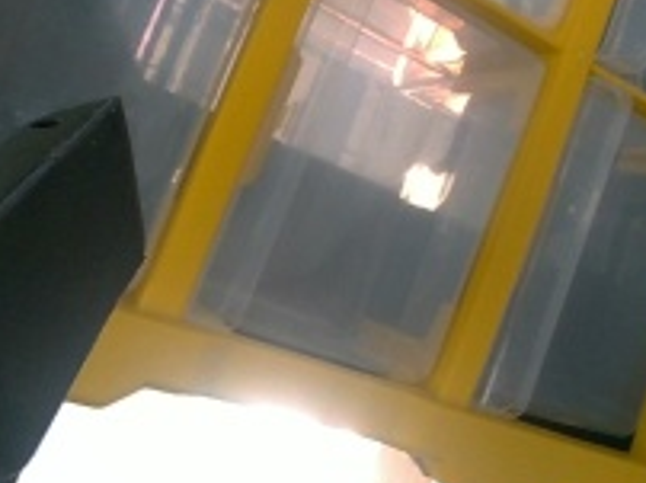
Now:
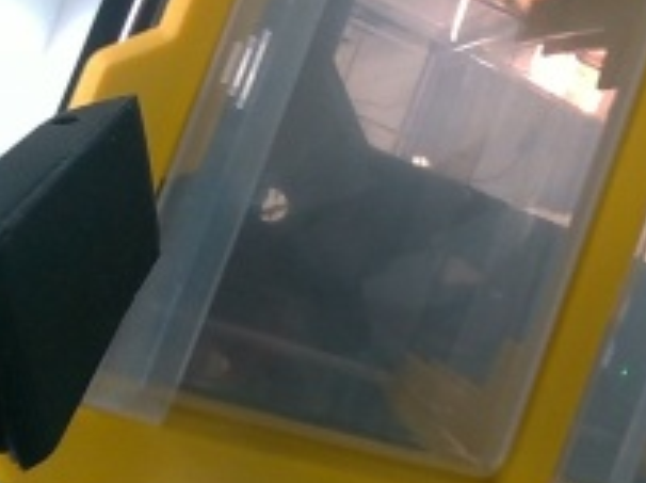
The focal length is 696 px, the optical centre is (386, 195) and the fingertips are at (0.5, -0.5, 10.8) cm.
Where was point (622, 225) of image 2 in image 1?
[247, 103]
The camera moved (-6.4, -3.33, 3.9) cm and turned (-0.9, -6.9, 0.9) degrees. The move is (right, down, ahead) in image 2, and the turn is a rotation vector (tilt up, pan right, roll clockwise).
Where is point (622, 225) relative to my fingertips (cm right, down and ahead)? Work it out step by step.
Match in image 1: (247, 103)
Lens distortion: small
Corrected for the turn = (247, 103) rotated by (0.9, 6.9, -0.9) degrees = (331, 95)
Parallax in x = 331 - 622 = -291 px
Pixels from centre = 331 - 386 = -55 px
Depth = (focal length * move right - pixels from centre * move ahead) / parallax = (696 * (-6.4) - (-55) * 3.9) / (-291) = (-4454.4 - (-214.5)) / (-291) = -4239.9 / (-291) = 14.6 cm
Right of the camera = (x - centre x) * depth / focal length = (622 - 386) * 14.6 / 696 = 5.0 cm
Down from the camera = (y - centre y) * depth / focal length = (225 - 195) * 14.6 / 696 = 0.6 cm
From the fingertips = (right, down, depth) - fingertips = (5.0, 0.6, 14.6) - (0.5, -0.5, 10.8) = (4.5, 1.1, 3.8) cm
Would the fingertips close on that exact spot? no
